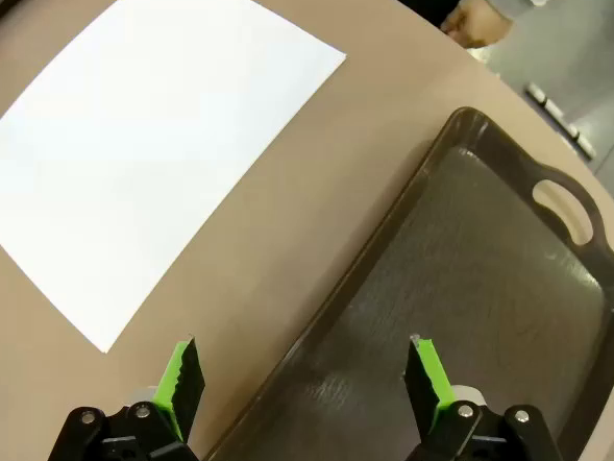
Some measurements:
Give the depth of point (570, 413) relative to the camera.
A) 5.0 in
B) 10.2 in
B
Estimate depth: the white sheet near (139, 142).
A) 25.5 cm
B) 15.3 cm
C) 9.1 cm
A
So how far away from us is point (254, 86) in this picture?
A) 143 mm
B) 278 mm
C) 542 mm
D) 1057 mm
B
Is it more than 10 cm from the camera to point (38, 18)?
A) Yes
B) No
A
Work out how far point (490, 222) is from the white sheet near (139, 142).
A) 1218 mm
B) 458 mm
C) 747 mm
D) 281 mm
D
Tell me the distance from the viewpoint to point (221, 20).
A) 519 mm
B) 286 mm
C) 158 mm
B
